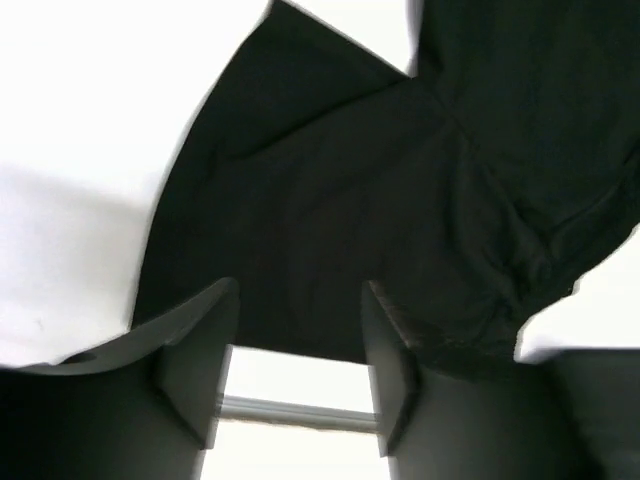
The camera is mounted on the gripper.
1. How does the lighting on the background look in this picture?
Very bright and overexposed
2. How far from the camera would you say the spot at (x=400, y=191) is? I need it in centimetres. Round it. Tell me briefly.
36 centimetres from the camera.
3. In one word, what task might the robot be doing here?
Folding
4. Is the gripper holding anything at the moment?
No, the jaws are open with nothing visibly gripped between them.
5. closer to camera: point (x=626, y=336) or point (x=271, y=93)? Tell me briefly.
Point (x=271, y=93), by the look of it.
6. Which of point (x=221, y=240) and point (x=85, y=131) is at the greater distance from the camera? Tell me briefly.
point (x=221, y=240)
